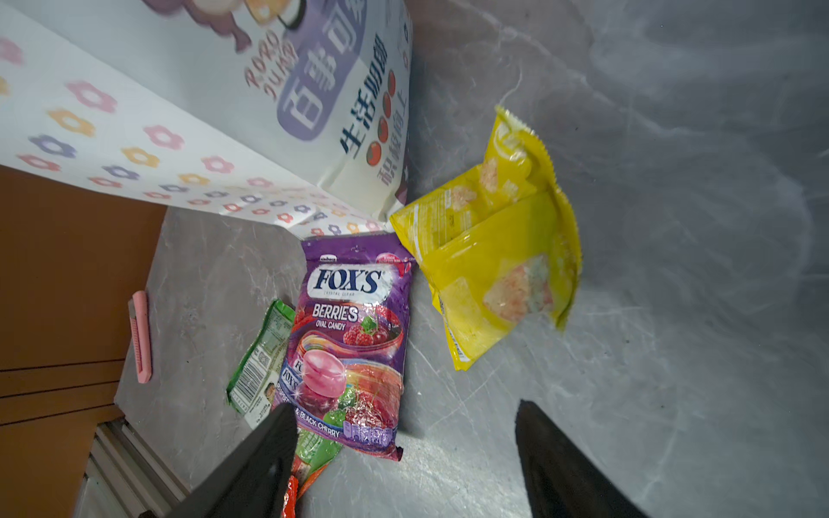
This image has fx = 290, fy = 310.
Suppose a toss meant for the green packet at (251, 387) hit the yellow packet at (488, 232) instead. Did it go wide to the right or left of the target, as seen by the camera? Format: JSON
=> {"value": "right"}
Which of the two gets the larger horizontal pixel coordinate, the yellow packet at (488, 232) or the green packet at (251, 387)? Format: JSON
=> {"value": "the yellow packet"}
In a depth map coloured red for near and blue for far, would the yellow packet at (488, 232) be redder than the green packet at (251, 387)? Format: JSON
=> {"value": "yes"}
